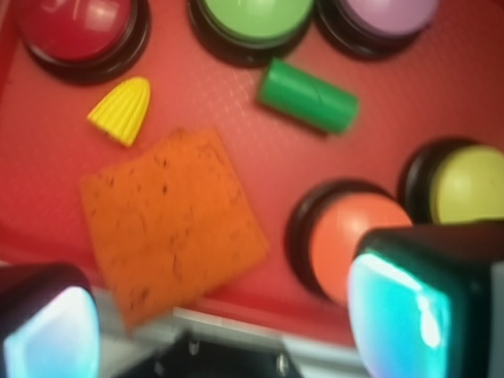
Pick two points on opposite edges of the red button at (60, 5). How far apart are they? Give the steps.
Physical span ≈ 7.1 cm
Edge pixels: (14, 5), (131, 5)
Span in pixels = 131 - 14 = 117 px
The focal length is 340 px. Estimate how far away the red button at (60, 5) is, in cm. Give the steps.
Distance from the camera = focal length × physical span / span in pixels = 340 × 7.1 / 117 = 20.6 cm
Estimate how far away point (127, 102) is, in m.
0.203
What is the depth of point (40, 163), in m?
0.223
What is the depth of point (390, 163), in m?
0.243
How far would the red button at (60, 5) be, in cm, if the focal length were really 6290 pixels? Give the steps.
Distance from the camera = focal length × physical span / span in pixels = 6290 × 7.1 / 117 = 381.7 cm
